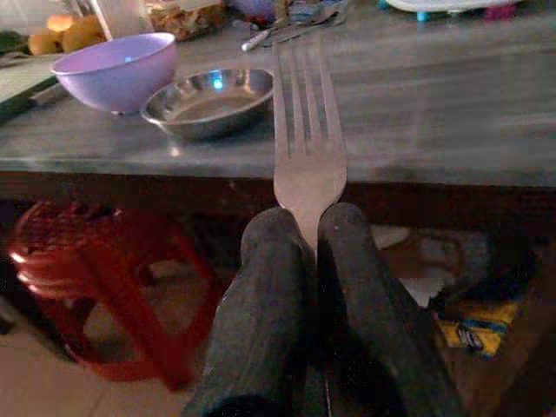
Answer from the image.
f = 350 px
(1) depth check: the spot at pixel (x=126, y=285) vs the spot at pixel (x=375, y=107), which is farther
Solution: spot at pixel (x=126, y=285)
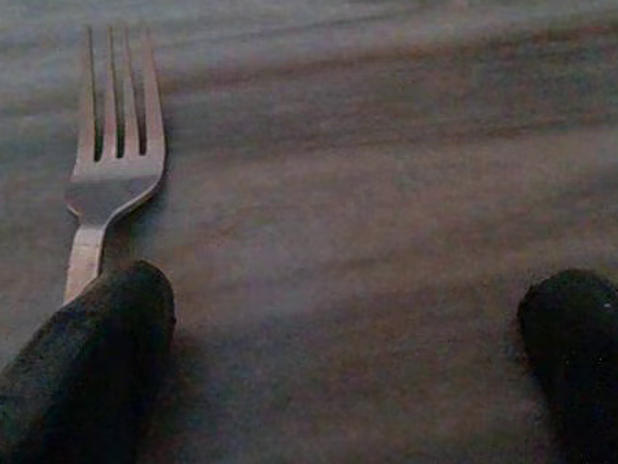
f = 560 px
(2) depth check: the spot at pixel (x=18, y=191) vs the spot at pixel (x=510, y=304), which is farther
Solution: spot at pixel (x=18, y=191)
